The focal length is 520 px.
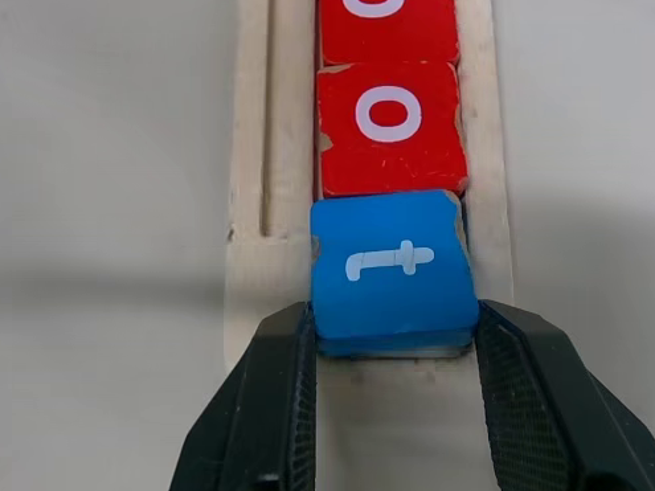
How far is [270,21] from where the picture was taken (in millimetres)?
127

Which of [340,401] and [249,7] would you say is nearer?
[340,401]

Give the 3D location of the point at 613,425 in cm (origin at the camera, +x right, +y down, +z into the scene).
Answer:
(3.4, 2.2, 6.1)

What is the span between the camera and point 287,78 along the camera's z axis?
12.3 centimetres

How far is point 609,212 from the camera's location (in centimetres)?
11.5

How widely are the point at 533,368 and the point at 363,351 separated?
32mm

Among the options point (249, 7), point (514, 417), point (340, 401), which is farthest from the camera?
point (249, 7)

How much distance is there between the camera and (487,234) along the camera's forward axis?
0.112 meters

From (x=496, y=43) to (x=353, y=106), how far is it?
4.3 centimetres

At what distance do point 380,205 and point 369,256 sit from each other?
1.1 centimetres

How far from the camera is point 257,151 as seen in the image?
119 mm

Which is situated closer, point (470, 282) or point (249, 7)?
point (470, 282)

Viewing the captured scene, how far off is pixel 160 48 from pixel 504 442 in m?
0.116

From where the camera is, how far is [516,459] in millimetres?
72

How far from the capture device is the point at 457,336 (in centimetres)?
8.9

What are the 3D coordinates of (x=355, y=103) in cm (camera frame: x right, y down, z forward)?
(0.6, -3.0, 11.3)

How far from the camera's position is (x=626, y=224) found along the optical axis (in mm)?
114

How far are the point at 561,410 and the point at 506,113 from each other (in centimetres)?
8.0

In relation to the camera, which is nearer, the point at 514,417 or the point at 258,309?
the point at 514,417

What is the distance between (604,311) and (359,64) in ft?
0.247

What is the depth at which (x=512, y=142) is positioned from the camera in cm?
12.0

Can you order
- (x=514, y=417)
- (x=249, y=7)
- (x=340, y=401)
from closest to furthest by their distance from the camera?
(x=514, y=417)
(x=340, y=401)
(x=249, y=7)

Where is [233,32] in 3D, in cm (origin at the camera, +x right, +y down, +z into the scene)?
(-2.3, -5.2, 13.1)
